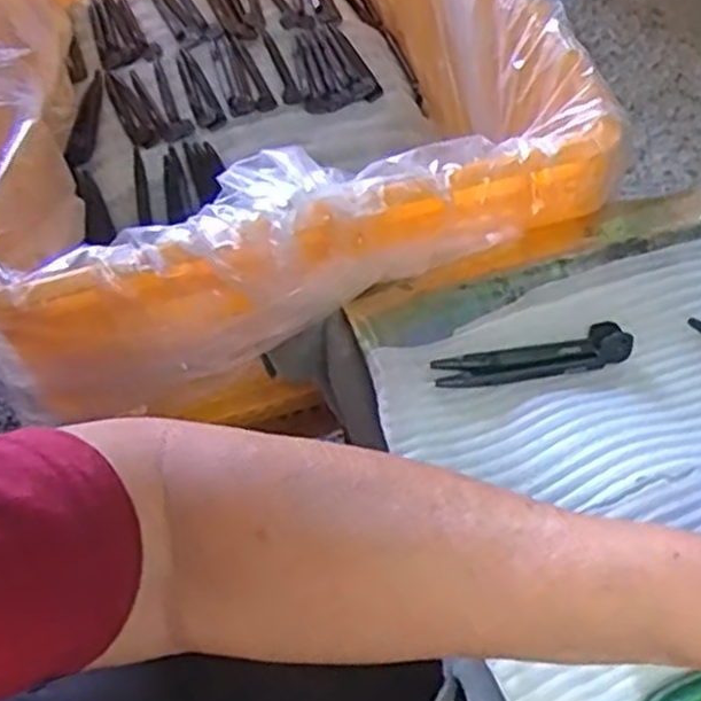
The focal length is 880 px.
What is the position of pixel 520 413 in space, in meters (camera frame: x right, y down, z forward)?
(0.079, 0.029, 0.406)

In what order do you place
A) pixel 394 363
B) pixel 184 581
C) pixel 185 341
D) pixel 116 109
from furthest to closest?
pixel 116 109 → pixel 185 341 → pixel 394 363 → pixel 184 581

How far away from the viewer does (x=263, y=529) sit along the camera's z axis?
277 millimetres

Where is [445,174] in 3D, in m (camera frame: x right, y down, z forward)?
(0.049, -0.089, 0.438)

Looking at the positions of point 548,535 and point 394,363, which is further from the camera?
point 394,363

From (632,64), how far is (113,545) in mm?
1212

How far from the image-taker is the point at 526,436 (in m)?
0.400

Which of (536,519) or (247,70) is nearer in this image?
(536,519)

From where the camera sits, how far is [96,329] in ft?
1.420

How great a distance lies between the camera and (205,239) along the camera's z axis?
0.416 metres

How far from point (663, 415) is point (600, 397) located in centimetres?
3.0

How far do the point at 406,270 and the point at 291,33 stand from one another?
1.212 feet

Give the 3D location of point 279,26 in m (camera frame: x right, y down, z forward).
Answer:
(-0.061, -0.280, 0.745)

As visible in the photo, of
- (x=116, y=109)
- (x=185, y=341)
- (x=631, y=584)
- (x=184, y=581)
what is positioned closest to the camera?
(x=631, y=584)

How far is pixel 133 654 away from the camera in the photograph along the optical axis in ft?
0.981

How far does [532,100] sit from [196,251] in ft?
0.740

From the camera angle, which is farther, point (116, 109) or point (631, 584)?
point (116, 109)

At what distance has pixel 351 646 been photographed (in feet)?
0.941

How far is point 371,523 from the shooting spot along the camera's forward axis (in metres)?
0.277

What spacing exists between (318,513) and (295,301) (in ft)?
0.601

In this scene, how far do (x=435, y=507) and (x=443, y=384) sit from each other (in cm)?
13.5

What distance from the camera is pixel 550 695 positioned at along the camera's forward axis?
0.333 m

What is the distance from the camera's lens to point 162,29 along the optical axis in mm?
734
